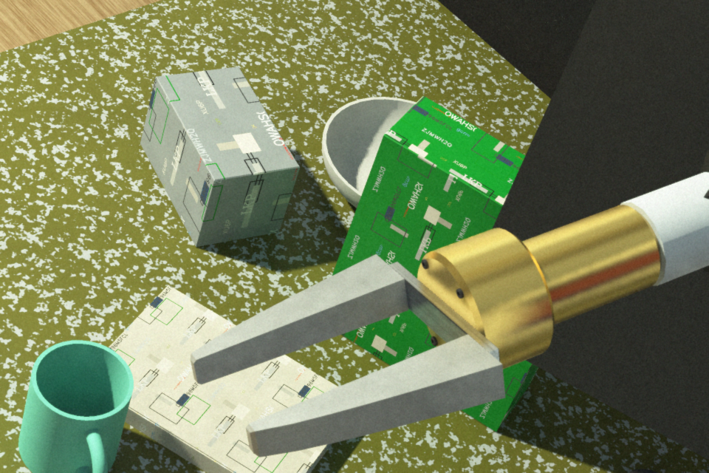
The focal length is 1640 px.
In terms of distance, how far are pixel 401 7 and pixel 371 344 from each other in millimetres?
463

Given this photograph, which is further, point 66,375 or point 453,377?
point 66,375

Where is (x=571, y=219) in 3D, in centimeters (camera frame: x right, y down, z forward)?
(14.0, -1.1, 106.1)

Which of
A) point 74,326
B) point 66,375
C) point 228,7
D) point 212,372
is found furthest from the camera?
point 228,7

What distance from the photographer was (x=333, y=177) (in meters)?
1.377

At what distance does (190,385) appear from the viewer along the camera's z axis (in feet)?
3.961

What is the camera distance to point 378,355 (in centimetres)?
129.5

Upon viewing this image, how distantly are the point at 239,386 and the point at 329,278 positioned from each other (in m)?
0.412

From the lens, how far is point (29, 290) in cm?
125.3

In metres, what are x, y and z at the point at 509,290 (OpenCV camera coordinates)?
(0.073, 0.025, 0.771)

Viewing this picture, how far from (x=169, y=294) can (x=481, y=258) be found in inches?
20.80

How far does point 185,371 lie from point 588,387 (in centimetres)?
29.8

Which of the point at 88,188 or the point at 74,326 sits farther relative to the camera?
the point at 88,188

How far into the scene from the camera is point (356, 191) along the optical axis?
1361mm

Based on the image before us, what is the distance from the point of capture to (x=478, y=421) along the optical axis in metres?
1.279

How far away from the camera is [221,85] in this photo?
1.358 m

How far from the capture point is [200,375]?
78.1 centimetres

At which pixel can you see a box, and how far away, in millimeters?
(218, 155), 1298 millimeters
